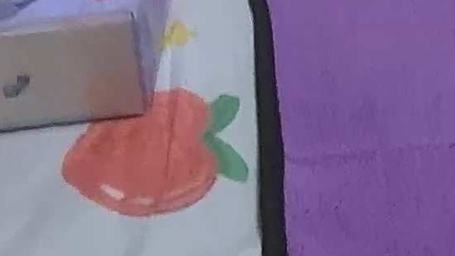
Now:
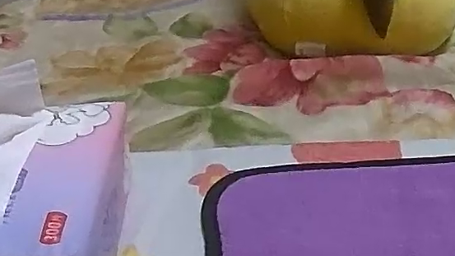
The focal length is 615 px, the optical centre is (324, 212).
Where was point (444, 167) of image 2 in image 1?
out of view
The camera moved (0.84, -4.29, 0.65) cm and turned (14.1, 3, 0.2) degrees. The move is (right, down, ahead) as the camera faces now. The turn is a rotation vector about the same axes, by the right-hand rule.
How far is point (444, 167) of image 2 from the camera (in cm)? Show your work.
In image 1: out of view, so can't triangulate
Depth by eye ≈ 40.9 cm
